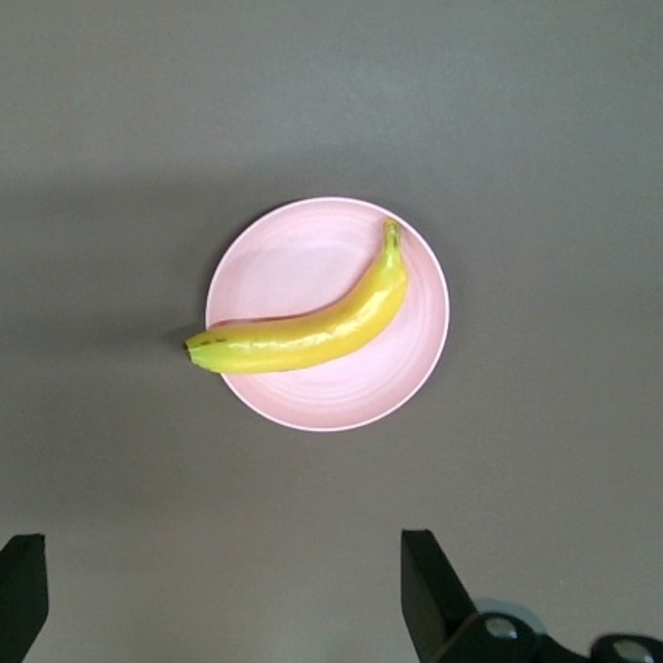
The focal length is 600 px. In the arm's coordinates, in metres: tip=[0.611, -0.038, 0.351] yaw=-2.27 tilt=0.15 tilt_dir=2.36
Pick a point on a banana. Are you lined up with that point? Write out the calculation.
Banana: at (293, 343)
Spot straight below the gripper: (251, 285)
Offset right in the picture ≈ 0.033 m
Offset up in the picture ≈ -0.040 m
Picture right, in the arm's axes = (cos(yaw), sin(yaw)) = (cos(-2.27), sin(-2.27)) = (-0.644, -0.765)
Picture up, in the arm's axes = (-sin(yaw), cos(yaw)) = (0.765, -0.644)
Move = offset right × picture right + offset up × picture up = 0.033 × (-0.644, -0.765) + (-0.040) × (0.765, -0.644) = (-0.052, 0.001) m
New position = tip + move = (0.611, -0.038) + (-0.052, 0.001) = (0.559, -0.037) m
Distance to move = √((-0.052)² + 0.001²) = 0.052 m
Lined up (within 0.02 m)? 0.052 ≥ 0.02, so no
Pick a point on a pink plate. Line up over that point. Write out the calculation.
Pink plate: at (307, 251)
Spot straight below the gripper: (251, 285)
Offset right in the picture ≈ 0.046 m
Offset up in the picture ≈ 0.027 m
Picture right, in the arm's axes = (cos(yaw), sin(yaw)) = (cos(-2.27), sin(-2.27)) = (-0.644, -0.765)
Picture up, in the arm's axes = (-sin(yaw), cos(yaw)) = (0.765, -0.644)
Move = offset right × picture right + offset up × picture up = 0.046 × (-0.644, -0.765) + 0.027 × (0.765, -0.644) = (-0.009, -0.053) m
New position = tip + move = (0.611, -0.038) + (-0.009, -0.053) = (0.602, -0.091) m
Distance to move = √((-0.009)² + (-0.053)²) = 0.054 m
Lined up before moving (within 0.02 m)? 0.054 ≥ 0.02, so no
